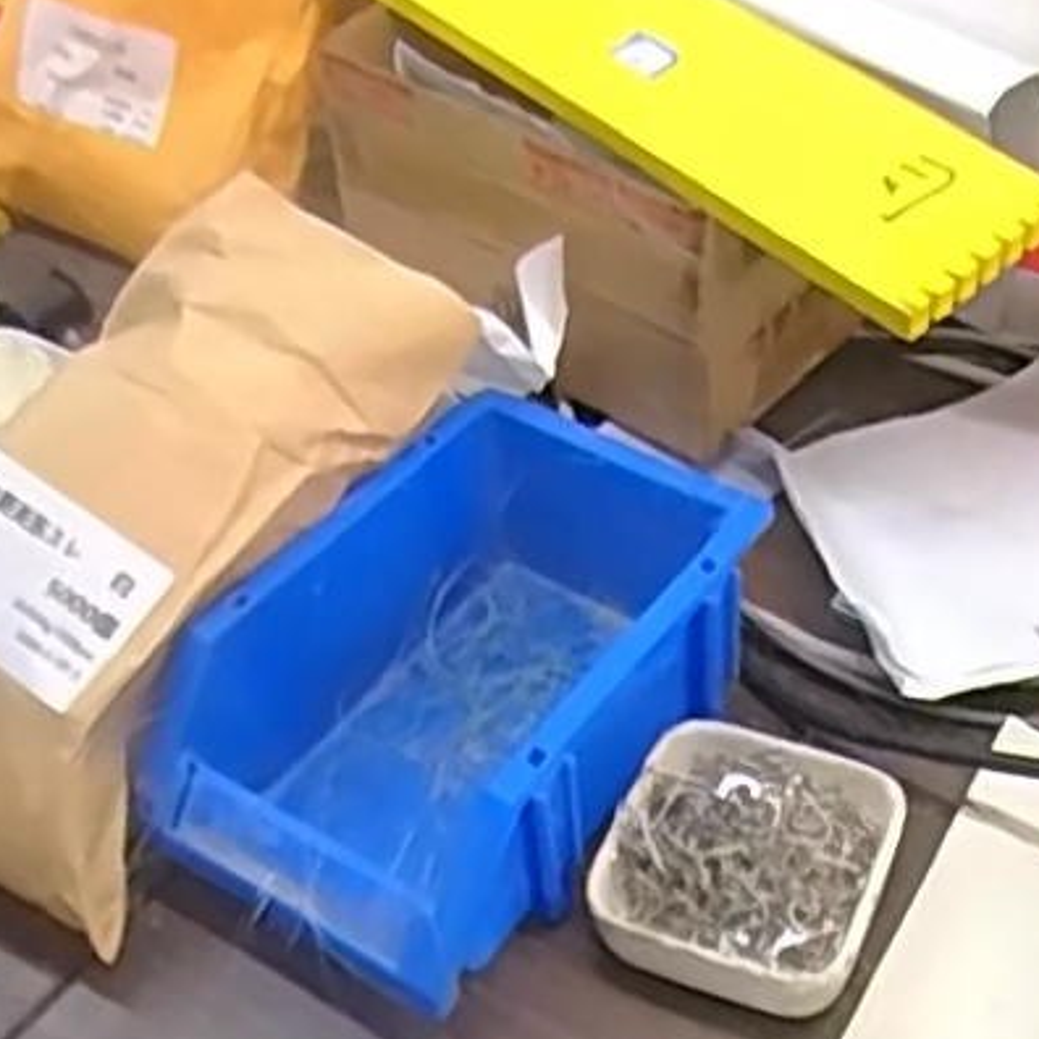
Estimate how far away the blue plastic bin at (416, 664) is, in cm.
50.4
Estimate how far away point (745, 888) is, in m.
0.47
